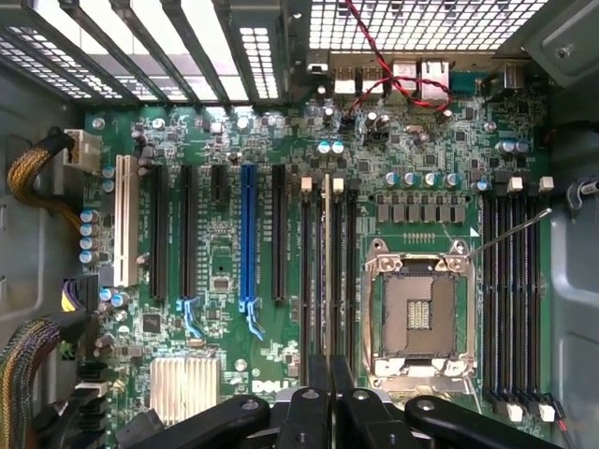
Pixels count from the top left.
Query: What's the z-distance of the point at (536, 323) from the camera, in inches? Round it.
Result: 10
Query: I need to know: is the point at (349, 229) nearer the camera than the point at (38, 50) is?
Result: Nope.
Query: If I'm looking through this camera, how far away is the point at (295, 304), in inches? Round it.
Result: 10
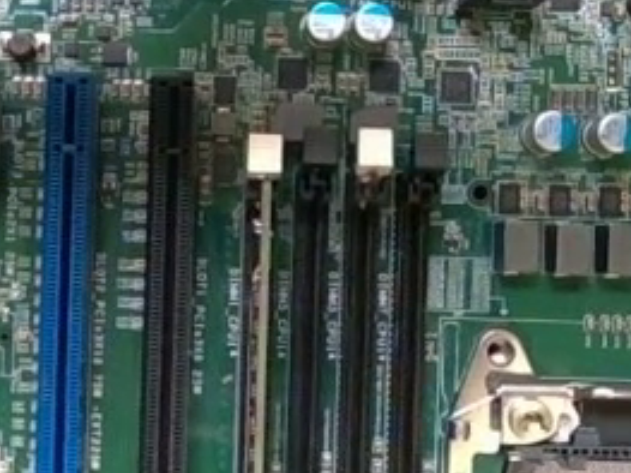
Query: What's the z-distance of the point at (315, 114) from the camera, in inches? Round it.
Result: 8
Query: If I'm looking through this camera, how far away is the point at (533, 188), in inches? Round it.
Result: 8
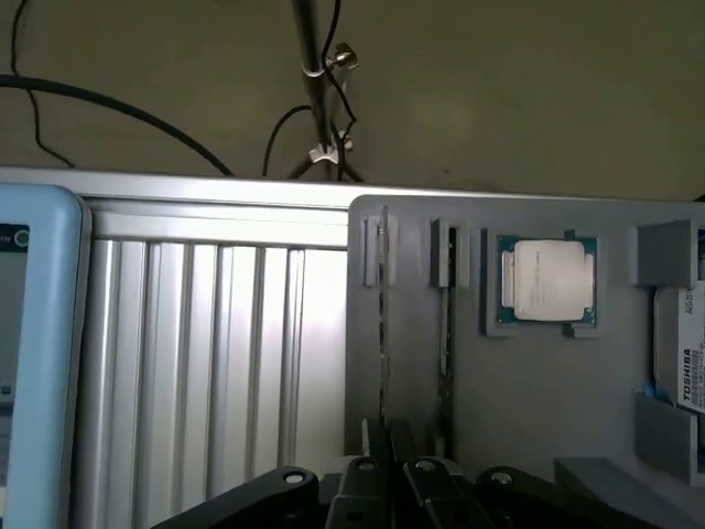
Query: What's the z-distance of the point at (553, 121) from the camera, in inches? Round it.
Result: 44
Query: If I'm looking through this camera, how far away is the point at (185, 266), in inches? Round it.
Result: 10
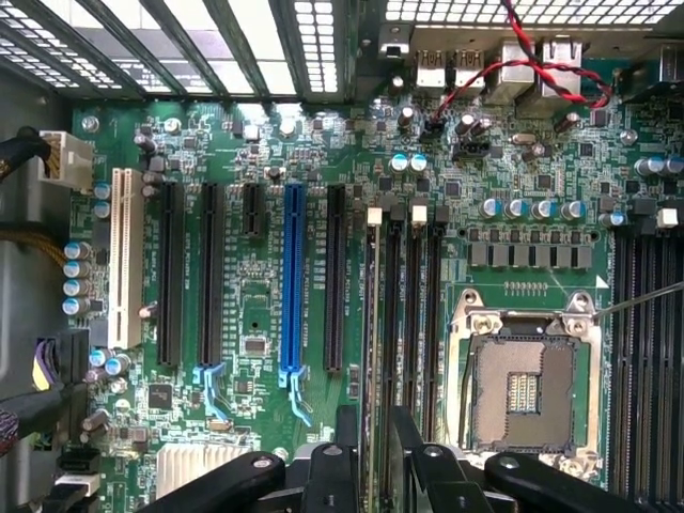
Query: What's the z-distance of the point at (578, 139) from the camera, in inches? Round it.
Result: 8
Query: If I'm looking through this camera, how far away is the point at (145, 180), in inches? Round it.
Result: 8
